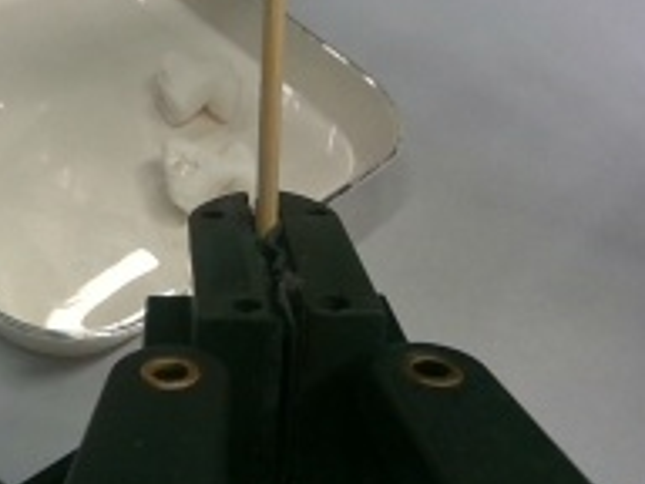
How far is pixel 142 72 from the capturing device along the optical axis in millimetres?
229

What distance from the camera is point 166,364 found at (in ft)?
0.243

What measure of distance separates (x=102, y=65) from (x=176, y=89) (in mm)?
25

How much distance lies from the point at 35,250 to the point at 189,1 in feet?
0.416

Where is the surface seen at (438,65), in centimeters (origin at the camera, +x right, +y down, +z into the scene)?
(4.4, -7.0, 30.1)

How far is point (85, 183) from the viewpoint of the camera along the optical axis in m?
0.191

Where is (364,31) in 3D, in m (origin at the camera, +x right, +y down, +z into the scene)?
(0.015, -0.084, 0.298)

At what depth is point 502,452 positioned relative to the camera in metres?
0.066

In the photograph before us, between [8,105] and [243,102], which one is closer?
[8,105]

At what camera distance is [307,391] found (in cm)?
8.1

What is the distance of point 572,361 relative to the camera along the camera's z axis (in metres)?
0.221

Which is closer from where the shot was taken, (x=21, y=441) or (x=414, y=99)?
(x=21, y=441)

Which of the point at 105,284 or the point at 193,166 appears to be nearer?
the point at 105,284

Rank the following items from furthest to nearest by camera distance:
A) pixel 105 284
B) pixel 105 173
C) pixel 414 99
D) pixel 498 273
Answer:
pixel 414 99
pixel 498 273
pixel 105 173
pixel 105 284

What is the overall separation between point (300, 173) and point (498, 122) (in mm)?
99

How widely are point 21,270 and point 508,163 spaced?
0.177 metres

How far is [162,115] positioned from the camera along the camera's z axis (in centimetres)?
21.9

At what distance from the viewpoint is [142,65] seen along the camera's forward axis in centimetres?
23.2

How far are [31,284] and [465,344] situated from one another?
0.116 metres

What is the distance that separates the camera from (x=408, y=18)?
31.7 centimetres

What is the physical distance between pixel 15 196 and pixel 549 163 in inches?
7.55

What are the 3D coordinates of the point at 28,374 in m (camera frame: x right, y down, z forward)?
(-0.064, 0.029, 0.152)

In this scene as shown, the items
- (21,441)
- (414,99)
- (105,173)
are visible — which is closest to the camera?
(21,441)
